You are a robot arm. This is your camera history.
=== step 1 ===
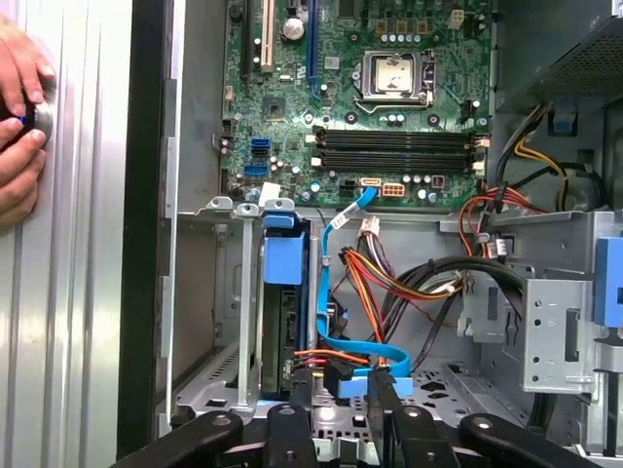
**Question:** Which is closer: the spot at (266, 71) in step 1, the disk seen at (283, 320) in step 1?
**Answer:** the disk seen at (283, 320) in step 1

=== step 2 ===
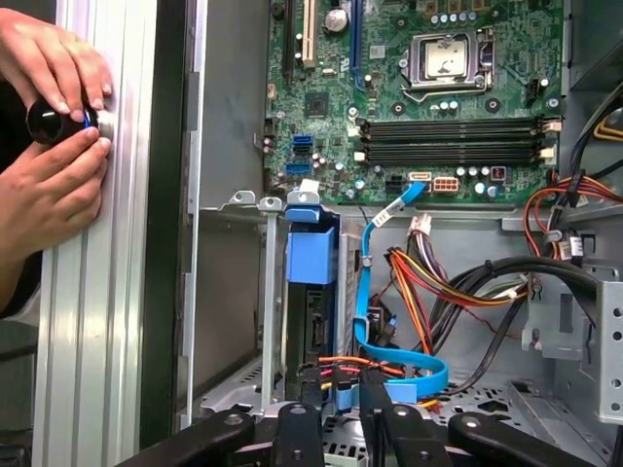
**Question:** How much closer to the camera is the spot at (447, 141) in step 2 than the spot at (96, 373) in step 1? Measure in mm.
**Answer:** 71mm

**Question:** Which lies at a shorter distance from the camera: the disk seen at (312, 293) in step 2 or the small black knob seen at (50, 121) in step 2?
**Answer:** the disk

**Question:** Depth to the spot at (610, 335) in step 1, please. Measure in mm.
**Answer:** about 203mm

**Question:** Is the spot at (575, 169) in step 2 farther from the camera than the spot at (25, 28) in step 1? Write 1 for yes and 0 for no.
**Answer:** 0

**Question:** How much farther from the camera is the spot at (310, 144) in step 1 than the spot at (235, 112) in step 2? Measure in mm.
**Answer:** 53mm

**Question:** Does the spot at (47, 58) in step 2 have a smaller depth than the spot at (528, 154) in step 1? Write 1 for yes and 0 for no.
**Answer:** 0

